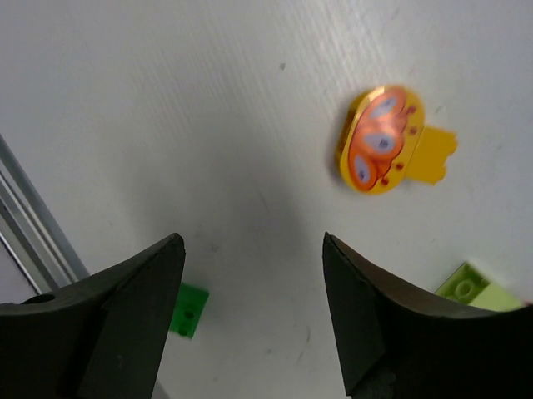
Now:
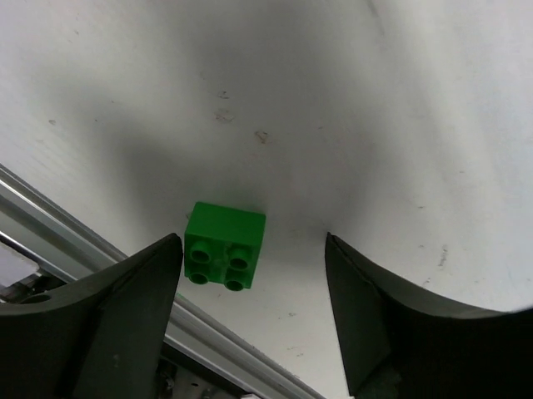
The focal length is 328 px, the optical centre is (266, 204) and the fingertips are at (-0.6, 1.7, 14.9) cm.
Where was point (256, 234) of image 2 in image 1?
[202, 301]
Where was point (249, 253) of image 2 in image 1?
[195, 310]
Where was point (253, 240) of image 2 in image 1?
[199, 304]
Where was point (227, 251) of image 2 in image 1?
[183, 307]
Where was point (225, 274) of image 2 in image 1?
[179, 323]
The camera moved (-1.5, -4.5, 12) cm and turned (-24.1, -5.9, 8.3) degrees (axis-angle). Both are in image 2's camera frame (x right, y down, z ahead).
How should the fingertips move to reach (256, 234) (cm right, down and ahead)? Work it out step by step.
In image 1: (202, 301)
Lens distortion: small
Without the rotation = (202, 301) rotated by (24.1, 5.9, -8.3) degrees = (243, 165)
Disparity in y = 165 - 234 = -69 px
Pixels from centre = 165 - 204 = -39 px
Depth = (focal length * move down - pixels from centre * move ahead) / disparity = (328 * (-4.5) - (-39) * 12) / (-69) = (-1476 - (-468)) / (-69) = -1008 / (-69) = 14.6 cm
Right of the camera = (x - centre x) * depth / focal length = (256 - 266) * 14.6 / 328 = -0.4 cm
Down from the camera = (y - centre y) * depth / focal length = (234 - 204) * 14.6 / 328 = 1.3 cm
Offset = (right, down, depth) - fingertips = (-0.4, 1.3, 14.6) - (-0.6, 1.7, 14.9) = (0.2, -0.4, -0.3) cm
Would the fingertips close on that exact spot? yes
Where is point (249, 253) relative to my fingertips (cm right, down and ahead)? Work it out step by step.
In image 1: (195, 310)
Lens distortion: small
Without the rotation = (195, 310) rotated by (24.1, 5.9, -8.3) degrees = (238, 174)
Disparity in y = 174 - 253 = -79 px
Pixels from centre = 174 - 204 = -30 px
Depth = (focal length * move down - pixels from centre * move ahead) / disparity = (328 * (-4.5) - (-30) * 12) / (-79) = (-1476 - (-360)) / (-79) = -1116 / (-79) = 14.1 cm
Right of the camera = (x - centre x) * depth / focal length = (249 - 266) * 14.1 / 328 = -0.7 cm
Down from the camera = (y - centre y) * depth / focal length = (253 - 204) * 14.1 / 328 = 2.1 cm
Offset = (right, down, depth) - fingertips = (-0.7, 2.1, 14.1) - (-0.6, 1.7, 14.9) = (-0.1, 0.4, -0.8) cm
Would the fingertips close on that exact spot? yes
